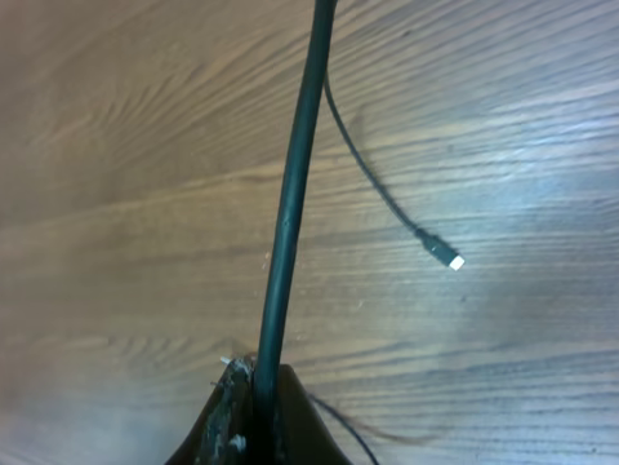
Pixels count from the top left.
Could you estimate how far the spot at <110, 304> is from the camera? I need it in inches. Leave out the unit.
19.4

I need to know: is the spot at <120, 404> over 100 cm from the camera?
no

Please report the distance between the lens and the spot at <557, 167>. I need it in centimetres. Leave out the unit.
29.0

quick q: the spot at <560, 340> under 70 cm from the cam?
yes

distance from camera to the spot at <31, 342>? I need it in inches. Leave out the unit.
22.6

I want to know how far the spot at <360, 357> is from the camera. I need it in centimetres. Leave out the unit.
35.4

